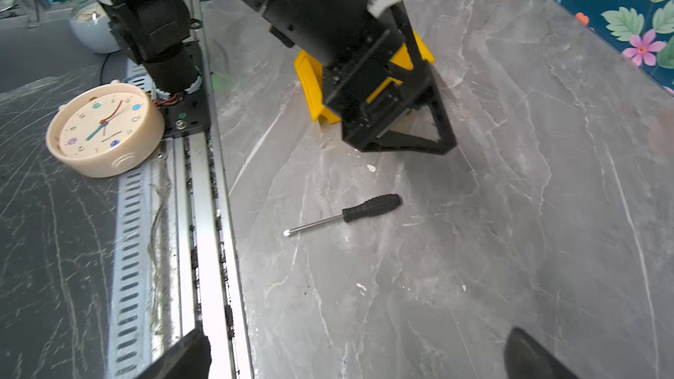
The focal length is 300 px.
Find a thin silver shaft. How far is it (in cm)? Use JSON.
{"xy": [290, 231], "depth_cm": 36.1}
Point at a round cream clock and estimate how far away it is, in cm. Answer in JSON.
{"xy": [104, 131], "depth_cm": 39.6}
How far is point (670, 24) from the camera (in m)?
0.47
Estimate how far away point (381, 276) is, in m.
0.34
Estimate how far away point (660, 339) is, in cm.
30.3
